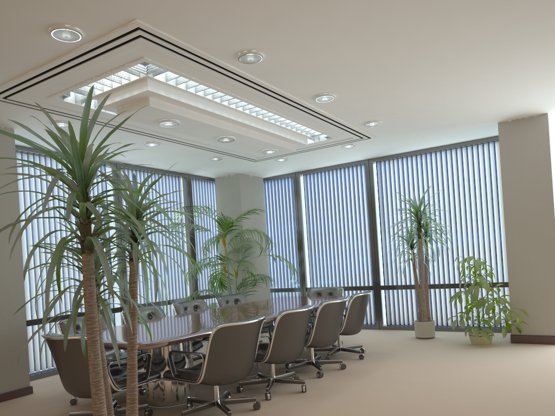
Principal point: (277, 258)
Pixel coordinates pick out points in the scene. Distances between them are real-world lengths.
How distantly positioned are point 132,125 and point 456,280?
5.52 metres

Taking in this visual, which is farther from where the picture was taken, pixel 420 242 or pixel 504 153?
pixel 420 242

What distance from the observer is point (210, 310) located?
243 inches

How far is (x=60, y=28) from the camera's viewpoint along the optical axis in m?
3.28

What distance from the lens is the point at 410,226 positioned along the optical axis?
771 cm

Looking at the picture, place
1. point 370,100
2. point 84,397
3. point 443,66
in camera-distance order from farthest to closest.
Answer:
point 370,100
point 443,66
point 84,397

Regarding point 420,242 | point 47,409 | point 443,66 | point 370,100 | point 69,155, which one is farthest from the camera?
point 420,242

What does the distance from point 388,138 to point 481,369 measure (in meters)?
3.58

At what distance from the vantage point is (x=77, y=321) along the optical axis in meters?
5.20

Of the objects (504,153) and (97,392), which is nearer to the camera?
(97,392)

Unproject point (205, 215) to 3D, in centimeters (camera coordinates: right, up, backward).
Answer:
(-141, 84, -929)

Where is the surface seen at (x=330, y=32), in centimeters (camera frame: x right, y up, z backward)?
(40, 172, -363)

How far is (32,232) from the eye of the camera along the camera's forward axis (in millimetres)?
6419

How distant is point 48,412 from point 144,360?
1.06m

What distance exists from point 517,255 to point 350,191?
3.28 metres

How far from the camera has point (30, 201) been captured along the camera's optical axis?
6426mm

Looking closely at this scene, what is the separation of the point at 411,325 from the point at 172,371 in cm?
530

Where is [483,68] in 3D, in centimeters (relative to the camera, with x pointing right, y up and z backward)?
(197, 182, -456)

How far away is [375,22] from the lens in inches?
138

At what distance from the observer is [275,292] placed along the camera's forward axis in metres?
9.87

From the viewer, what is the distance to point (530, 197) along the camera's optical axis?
6389 millimetres

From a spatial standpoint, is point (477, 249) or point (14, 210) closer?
point (14, 210)

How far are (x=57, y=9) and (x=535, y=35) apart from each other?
3.63 metres
